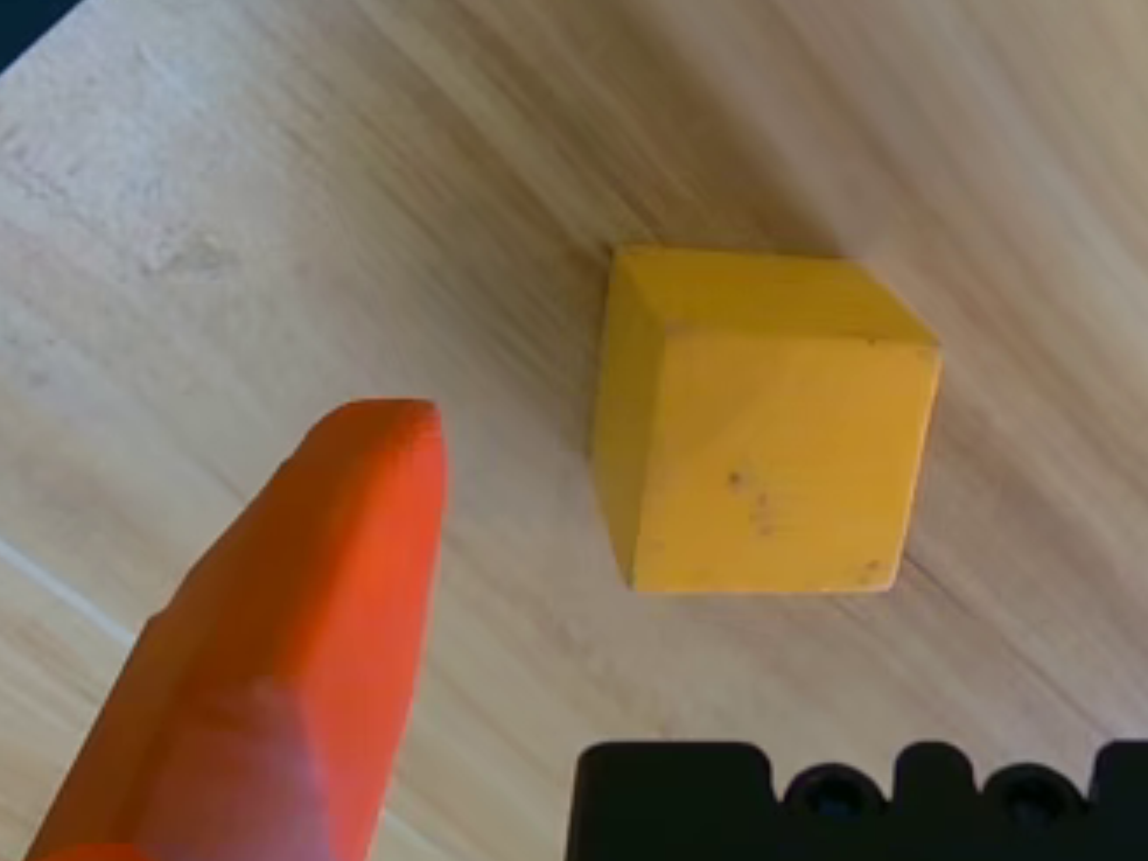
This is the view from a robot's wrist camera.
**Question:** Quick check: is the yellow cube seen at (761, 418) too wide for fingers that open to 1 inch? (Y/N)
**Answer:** Y

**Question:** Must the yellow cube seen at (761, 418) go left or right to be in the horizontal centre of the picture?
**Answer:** left

